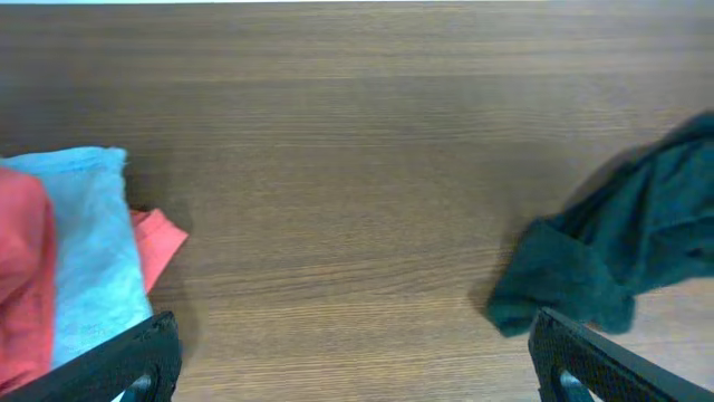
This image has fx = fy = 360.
jaw tip to the dark fabric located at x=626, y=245 distance (centimeters)	38
